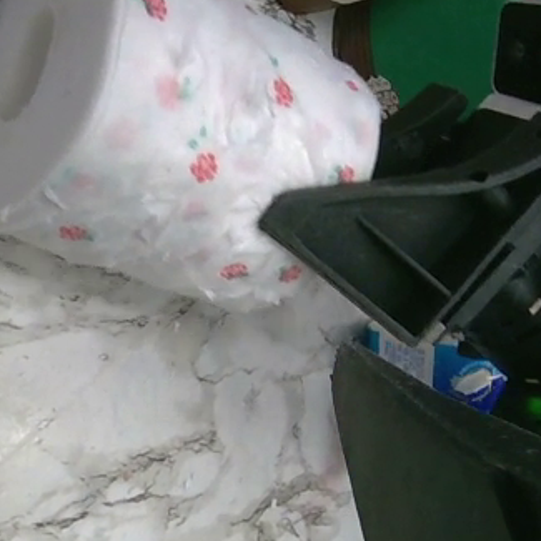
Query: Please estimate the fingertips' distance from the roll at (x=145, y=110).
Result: 7.2 cm.
